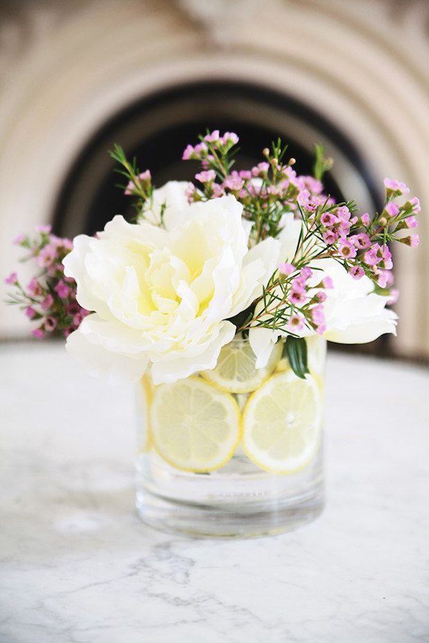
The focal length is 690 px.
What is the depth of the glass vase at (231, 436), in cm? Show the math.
Edge pixels: (235, 337), (235, 536)
True span ≈ 15.8 cm
Apparent span = 536 - 337 = 199 px
Distance from the camera = focal length · true span / apparent span = 690 · 15.8 / 199 = 54.8 cm
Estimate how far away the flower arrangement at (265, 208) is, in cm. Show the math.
Edge pixels: (20, 239), (395, 299)
True span ≈ 28.5 cm
Apparent span = √((395 - 20)² + (299 - 239)²) = 380 px
Distance from the camera = focal length · true span / apparent span = 690 · 28.5 / 380 = 51.8 cm
